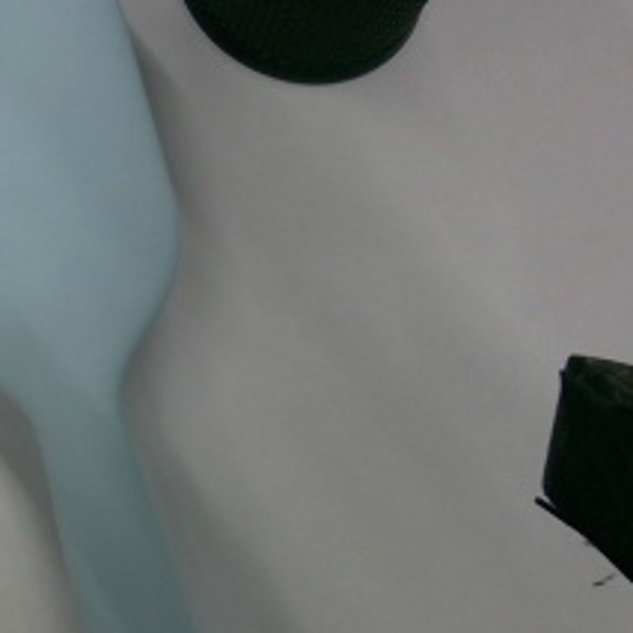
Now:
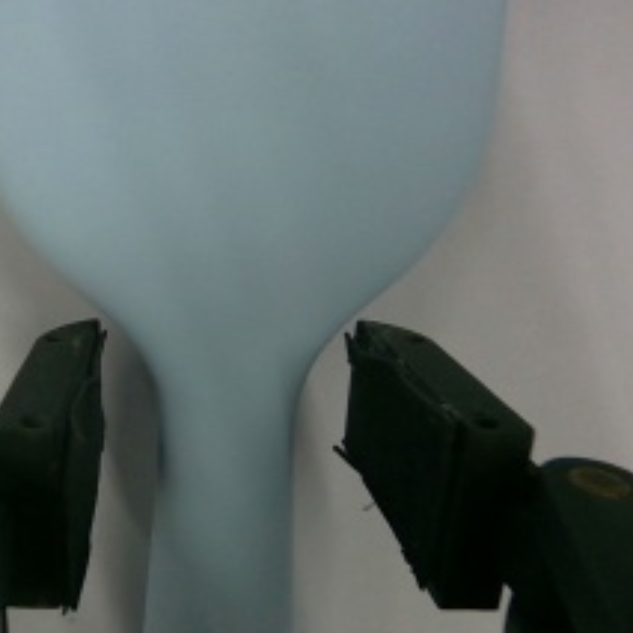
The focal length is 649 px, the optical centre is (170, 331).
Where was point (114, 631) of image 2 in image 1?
[65, 628]
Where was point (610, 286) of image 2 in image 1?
[330, 292]
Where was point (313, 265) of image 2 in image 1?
[93, 315]
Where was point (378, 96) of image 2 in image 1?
[98, 218]
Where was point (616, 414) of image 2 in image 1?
[368, 372]
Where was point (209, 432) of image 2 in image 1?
[64, 431]
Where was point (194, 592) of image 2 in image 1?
[87, 543]
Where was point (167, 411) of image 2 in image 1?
[36, 427]
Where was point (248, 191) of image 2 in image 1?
[41, 285]
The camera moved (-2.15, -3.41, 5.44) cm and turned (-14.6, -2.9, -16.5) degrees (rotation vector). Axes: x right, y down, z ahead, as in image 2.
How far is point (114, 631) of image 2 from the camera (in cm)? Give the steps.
Match in image 1: (65, 628)
Lens distortion: small
Corrected for the turn = (65, 628) rotated by (14.6, 2.9, 16.5) degrees = (53, 413)
Parallax in y = 413 − 631 = -218 px
Pixels from centre = 413 − 331 = 82 px
Depth = (focal length × move down − pixels from centre × move ahead) / parallax = (649 × (-3.41) − 82 × 5.44) / (-218) = (-2213.09 − 446.08) / (-218) = -2659.17 / (-218) = 12.2 cm
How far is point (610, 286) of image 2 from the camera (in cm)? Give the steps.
Match in image 1: (330, 292)
Lens distortion: small
Corrected for the turn = (330, 292) rotated by (14.6, 2.9, 16.5) degrees = (402, 176)
Parallax in x = 402 − 610 = -208 px
Pixels from centre = 402 − 170 = 232 px
Depth = (focal length × move right − pixels from centre × move ahead) / parallax = (649 × (-2.15) − 232 × 5.44) / (-208) = (-1395.35 − 1262.08) / (-208) = -2657.43 / (-208) = 12.8 cm
